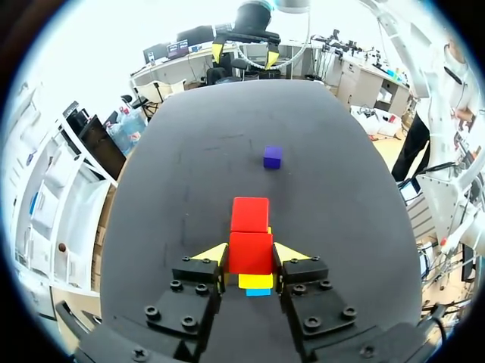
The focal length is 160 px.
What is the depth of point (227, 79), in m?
1.674
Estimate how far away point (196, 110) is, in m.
0.446
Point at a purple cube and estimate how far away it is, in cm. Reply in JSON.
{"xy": [273, 153], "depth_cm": 28.5}
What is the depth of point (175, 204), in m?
0.272
